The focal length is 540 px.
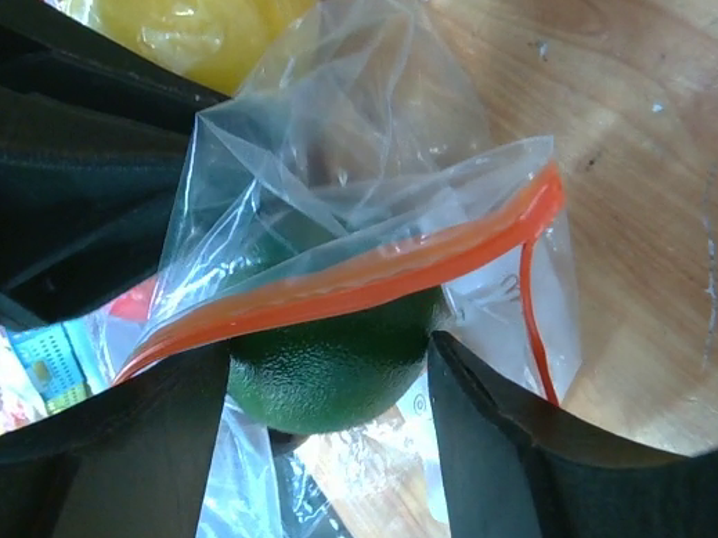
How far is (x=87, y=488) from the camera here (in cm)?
6.9

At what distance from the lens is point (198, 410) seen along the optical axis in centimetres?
12.0

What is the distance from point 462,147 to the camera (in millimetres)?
149

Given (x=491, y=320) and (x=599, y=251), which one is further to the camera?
(x=491, y=320)

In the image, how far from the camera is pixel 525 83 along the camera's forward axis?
5.18 inches

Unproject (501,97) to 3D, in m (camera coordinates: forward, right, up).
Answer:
(0.138, 0.036, 0.044)

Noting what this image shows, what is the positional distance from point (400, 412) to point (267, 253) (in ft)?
0.382

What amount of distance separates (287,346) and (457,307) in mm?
49

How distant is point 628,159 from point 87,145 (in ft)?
0.377

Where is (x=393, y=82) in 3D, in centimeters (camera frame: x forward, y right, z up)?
(15.7, 1.0, 5.4)

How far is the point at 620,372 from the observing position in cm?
13.5

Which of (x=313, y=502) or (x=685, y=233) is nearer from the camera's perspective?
(x=685, y=233)

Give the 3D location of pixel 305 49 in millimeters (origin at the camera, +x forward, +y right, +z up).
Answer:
(164, -16, 67)

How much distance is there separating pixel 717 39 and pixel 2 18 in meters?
0.139

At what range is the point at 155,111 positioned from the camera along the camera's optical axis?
0.134 m

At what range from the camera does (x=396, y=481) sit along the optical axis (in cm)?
23.5

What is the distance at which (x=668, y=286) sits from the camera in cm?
12.0

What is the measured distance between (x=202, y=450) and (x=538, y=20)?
0.415ft

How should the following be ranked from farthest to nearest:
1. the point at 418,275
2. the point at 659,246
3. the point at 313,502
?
1. the point at 313,502
2. the point at 659,246
3. the point at 418,275

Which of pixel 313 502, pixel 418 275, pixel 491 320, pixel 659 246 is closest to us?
pixel 418 275

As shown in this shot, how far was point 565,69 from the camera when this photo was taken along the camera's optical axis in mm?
123

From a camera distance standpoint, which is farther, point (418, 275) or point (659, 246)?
point (659, 246)

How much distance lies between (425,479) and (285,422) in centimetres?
10.0
